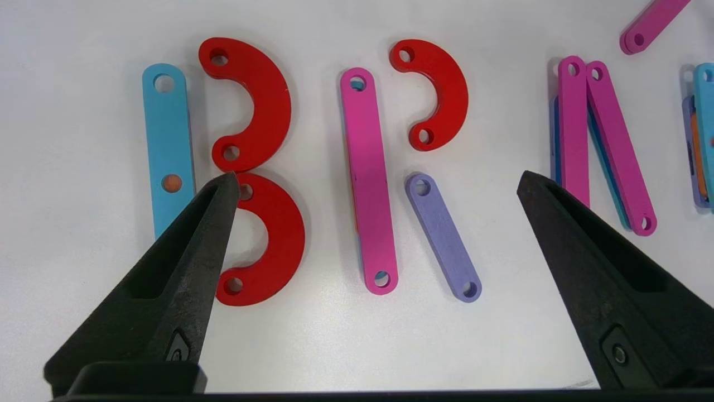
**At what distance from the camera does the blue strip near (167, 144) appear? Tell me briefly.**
Estimated at 18.0 centimeters.

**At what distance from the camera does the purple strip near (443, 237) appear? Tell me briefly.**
Estimated at 22.2 centimeters.

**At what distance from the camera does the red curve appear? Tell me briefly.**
Estimated at 22.3 centimeters.

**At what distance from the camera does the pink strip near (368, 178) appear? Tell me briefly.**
Estimated at 21.0 centimeters.

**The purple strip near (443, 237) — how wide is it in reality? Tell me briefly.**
Just about 2.0 centimeters.

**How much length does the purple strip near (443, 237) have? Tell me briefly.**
8.9 centimeters or so.

